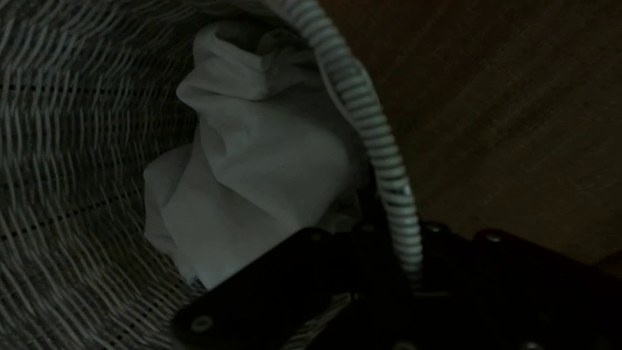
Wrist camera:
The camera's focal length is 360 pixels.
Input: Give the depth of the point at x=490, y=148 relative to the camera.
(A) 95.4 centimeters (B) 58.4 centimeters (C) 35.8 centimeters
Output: C
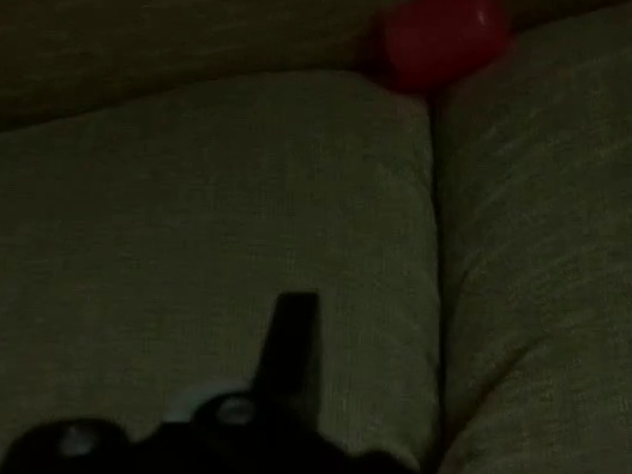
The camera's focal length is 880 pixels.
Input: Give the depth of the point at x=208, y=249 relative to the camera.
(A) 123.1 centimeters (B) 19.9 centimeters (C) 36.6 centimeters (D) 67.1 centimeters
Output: D
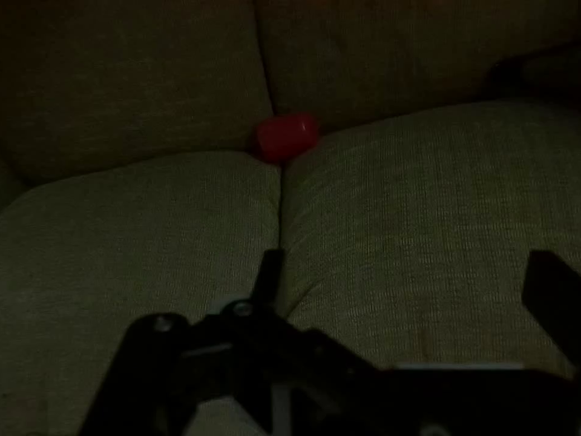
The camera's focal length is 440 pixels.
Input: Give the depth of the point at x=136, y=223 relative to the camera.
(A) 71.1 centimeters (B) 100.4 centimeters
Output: A
